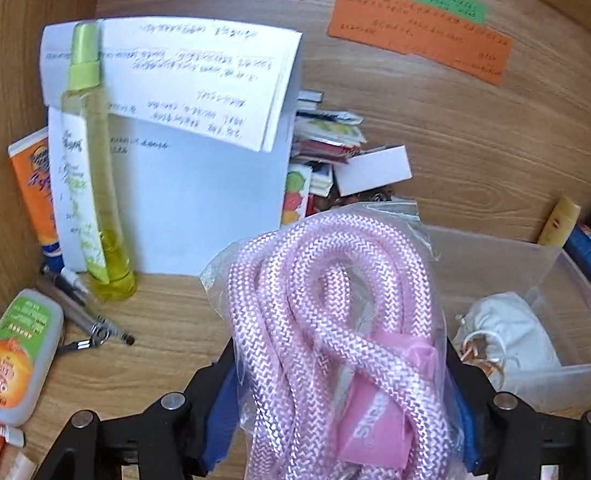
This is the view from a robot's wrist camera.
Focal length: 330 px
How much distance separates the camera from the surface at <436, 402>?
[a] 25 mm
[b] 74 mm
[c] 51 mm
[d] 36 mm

b

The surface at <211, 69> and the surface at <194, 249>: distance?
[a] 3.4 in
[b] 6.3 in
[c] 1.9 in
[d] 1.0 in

b

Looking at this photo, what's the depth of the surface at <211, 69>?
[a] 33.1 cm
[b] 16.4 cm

b

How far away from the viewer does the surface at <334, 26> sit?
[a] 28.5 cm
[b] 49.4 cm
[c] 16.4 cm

a

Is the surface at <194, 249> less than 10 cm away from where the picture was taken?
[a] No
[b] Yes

a

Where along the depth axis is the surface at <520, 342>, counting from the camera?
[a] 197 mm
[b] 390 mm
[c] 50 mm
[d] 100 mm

a

